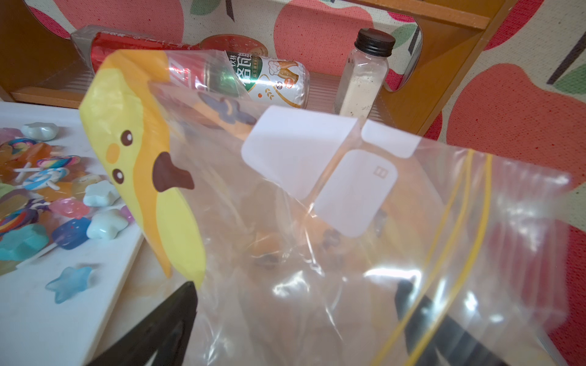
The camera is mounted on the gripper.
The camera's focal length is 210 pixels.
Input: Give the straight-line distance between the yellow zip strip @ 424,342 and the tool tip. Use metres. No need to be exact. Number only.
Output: 0.05
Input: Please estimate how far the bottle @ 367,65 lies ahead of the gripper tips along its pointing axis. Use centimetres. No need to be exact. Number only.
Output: 20
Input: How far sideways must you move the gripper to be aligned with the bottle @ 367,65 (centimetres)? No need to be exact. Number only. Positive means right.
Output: +8
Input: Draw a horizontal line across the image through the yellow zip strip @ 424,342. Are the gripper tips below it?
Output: no
